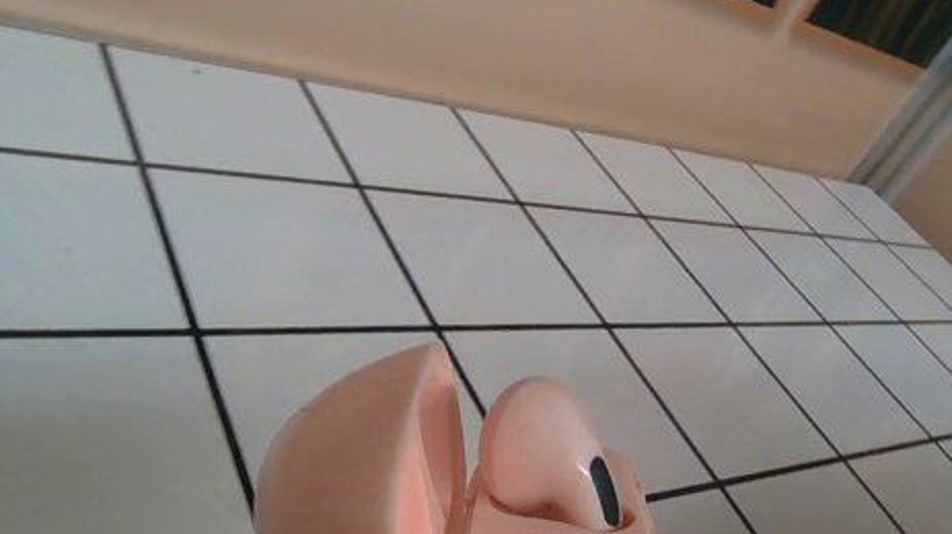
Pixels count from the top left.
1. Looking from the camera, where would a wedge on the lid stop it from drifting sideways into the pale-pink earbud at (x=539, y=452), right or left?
Right
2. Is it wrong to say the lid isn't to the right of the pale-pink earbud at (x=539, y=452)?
No
